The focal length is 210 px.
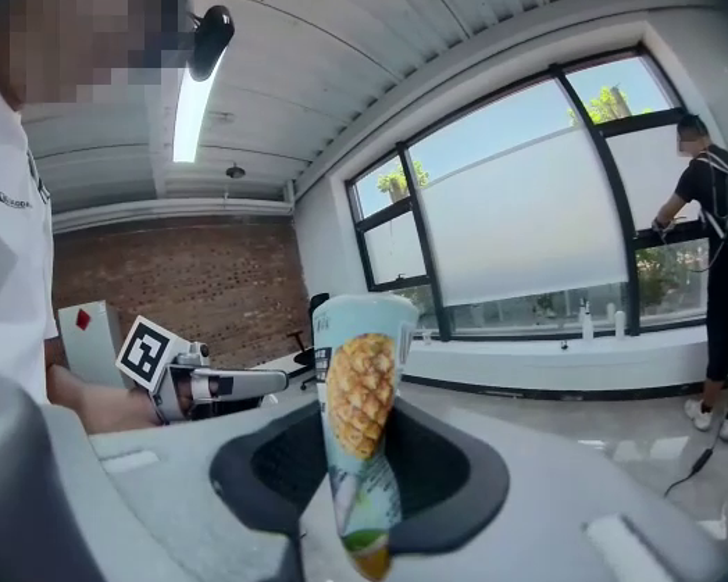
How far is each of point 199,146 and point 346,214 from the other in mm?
1822

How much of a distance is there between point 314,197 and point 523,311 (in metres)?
2.775

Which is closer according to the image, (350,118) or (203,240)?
(350,118)

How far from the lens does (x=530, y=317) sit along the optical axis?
1.468 meters

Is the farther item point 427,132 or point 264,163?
point 264,163

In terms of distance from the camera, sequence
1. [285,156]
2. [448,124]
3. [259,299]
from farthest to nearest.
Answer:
[259,299], [285,156], [448,124]

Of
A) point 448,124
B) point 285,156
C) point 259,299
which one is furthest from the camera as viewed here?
point 259,299

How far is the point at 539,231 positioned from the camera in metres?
1.313

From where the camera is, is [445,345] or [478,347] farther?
[445,345]

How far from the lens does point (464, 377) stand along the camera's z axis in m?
1.631

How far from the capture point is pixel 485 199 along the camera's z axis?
1565 mm

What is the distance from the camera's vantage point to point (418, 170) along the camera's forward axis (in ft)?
6.384

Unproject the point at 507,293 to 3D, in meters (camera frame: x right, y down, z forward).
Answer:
(1.201, 0.020, 1.572)

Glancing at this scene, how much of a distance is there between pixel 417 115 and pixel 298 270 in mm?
2569

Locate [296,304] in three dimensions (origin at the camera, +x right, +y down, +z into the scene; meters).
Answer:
(-1.023, 0.210, 3.113)

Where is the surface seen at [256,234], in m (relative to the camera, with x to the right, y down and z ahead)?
(-1.555, -0.830, 2.808)

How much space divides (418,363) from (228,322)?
2.337 meters

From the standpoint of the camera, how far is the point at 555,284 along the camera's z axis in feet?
4.235

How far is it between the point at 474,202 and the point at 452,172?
353mm

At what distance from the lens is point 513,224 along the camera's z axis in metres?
1.447

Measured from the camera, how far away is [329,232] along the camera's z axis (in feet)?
8.679

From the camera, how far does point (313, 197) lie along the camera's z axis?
278.7cm

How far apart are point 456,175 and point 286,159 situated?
1948 mm
